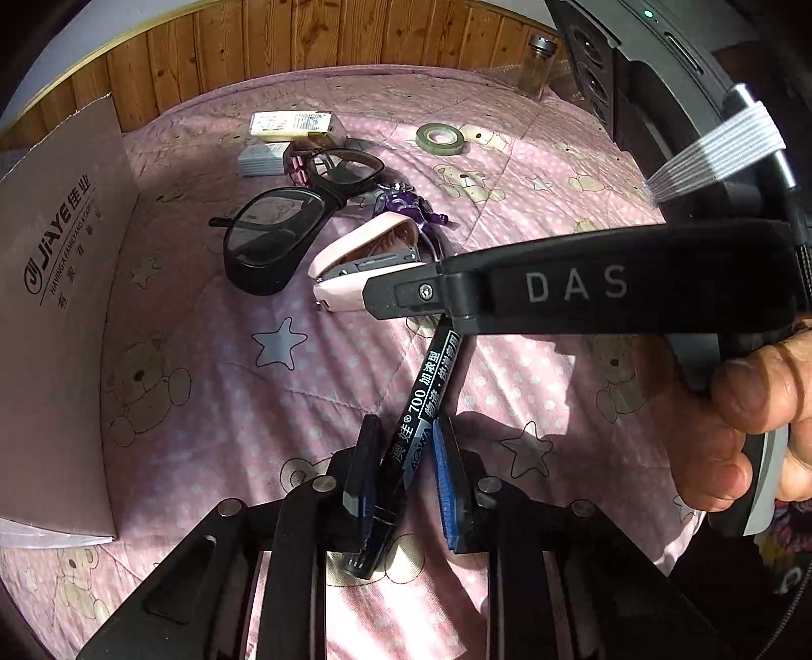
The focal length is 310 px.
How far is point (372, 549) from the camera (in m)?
0.094
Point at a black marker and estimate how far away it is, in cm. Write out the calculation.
Location: (412, 434)
Edge pixels: (391, 442), (422, 454)
Apparent span = √((422 − 391)² + (454 − 442)²) = 33 px
Physical span ≈ 1.3 cm
Depth = focal length × physical span / apparent span = 310 × 1.3 / 33 = 12.2 cm
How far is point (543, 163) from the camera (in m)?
0.287
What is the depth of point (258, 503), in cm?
10.3
